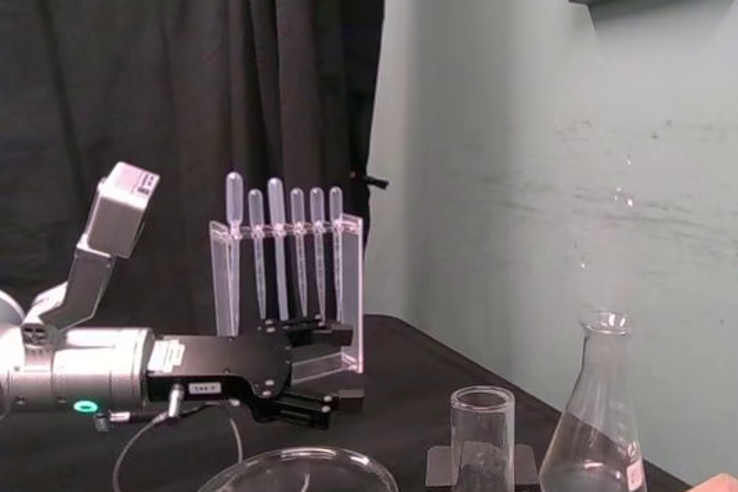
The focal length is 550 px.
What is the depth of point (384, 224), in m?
1.482
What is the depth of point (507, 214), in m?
1.041
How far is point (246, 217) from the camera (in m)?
0.572
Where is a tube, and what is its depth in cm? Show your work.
Pixel: (484, 409)
Opposite edges: (453, 480), (513, 479)
Apparent size = √((513 - 453)² + (480 - 479)²) = 60 px
Physical size ≈ 1.6 cm
Distance = focal length × physical size / apparent size = 550 × 1.6 / 60 = 14.7 cm
